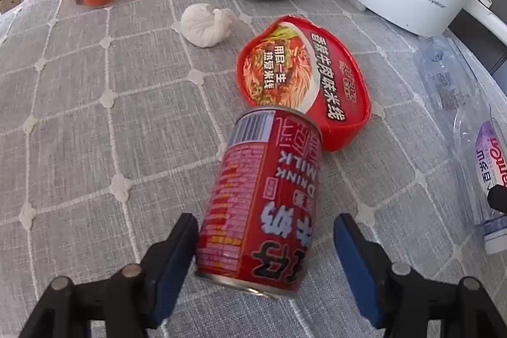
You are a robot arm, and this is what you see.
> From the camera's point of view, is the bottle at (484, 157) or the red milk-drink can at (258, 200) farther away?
I'd go with the bottle.
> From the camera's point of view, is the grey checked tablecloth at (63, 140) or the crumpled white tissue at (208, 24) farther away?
I'd go with the crumpled white tissue.
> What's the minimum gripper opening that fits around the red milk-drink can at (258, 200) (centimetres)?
Close to 4.4 cm.
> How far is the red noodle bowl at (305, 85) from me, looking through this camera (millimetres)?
Roughly 172 mm.
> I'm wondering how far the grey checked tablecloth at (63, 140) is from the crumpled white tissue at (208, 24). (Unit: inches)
5.6 in
